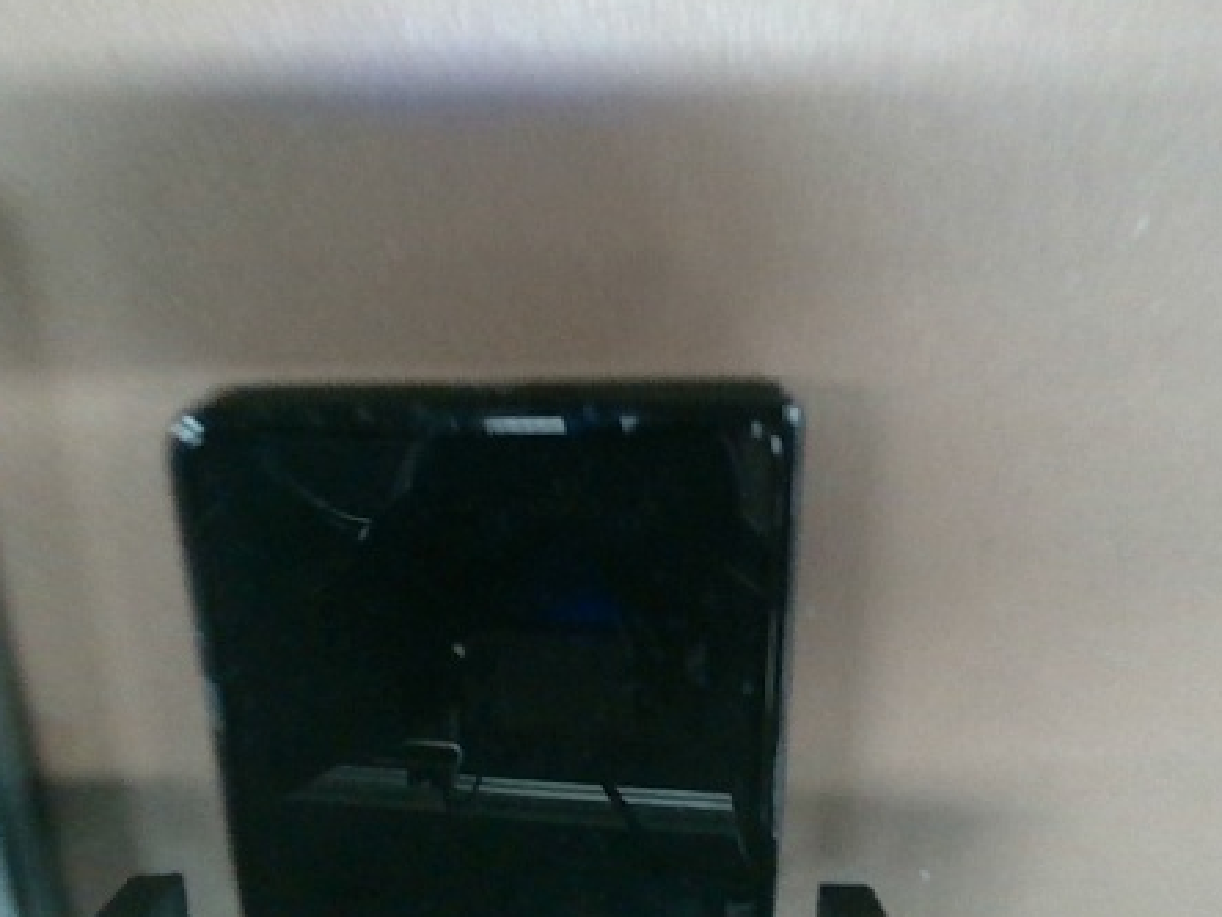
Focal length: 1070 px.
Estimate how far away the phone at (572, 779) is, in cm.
13.1
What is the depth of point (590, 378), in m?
0.125
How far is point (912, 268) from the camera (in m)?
0.120
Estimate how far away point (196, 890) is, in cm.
15.3
